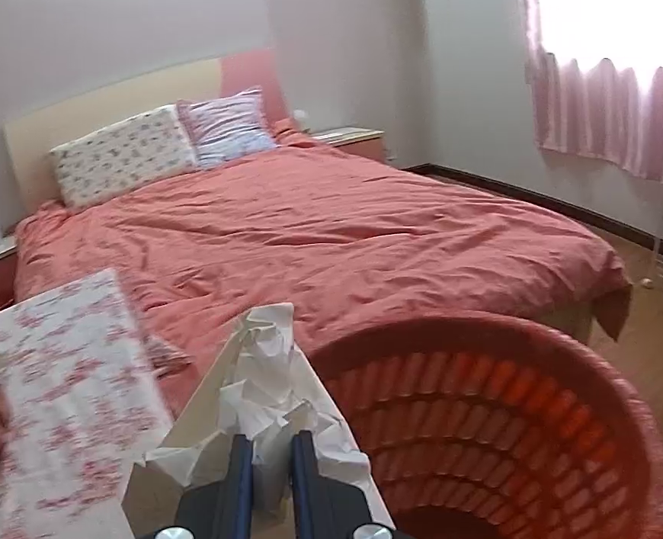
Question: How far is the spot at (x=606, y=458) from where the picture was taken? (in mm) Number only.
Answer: 262

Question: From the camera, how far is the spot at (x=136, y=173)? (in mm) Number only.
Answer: 2055

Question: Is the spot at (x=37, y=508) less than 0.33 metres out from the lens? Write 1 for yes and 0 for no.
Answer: 1

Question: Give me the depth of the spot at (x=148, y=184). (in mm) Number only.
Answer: 2074

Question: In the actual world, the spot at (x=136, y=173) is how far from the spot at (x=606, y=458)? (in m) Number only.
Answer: 2.184

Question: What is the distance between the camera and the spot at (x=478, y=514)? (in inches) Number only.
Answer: 16.1

